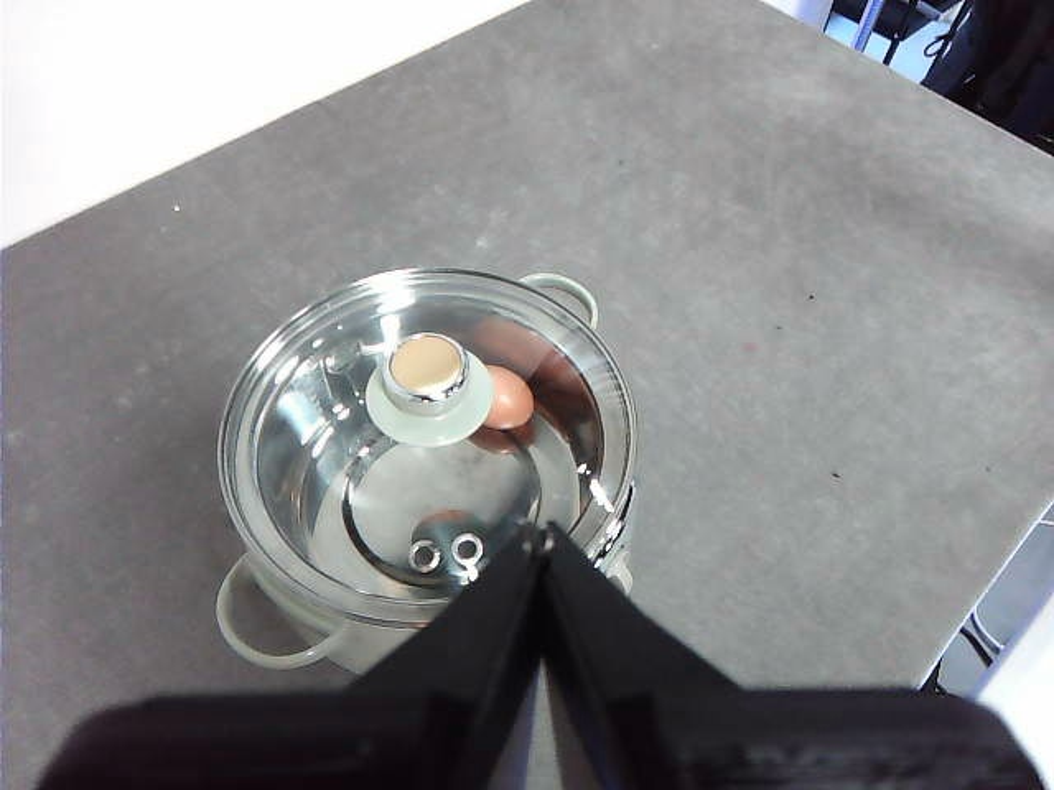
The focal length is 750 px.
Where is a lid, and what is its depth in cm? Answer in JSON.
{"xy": [371, 484], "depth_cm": 54.7}
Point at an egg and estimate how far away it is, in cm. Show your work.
Pixel: (514, 402)
Edge pixels: (507, 428), (512, 370)
Size in the image = √((512 − 507)² + (428 − 370)²) = 58 px
True size ≈ 4.1 cm
Depth = focal length × true size / size in the image = 750 × 4.1 / 58 = 53.0 cm
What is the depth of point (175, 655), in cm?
49.3
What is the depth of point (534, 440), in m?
0.548
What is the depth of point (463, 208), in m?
0.743
